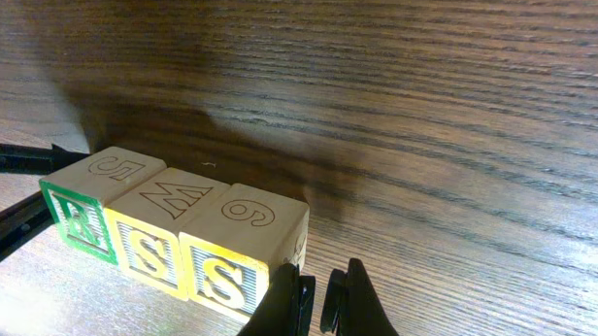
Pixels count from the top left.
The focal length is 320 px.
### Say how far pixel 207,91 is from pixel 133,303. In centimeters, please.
16.2 cm

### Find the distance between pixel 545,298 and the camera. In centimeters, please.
9.1 cm

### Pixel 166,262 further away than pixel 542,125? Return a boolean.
true

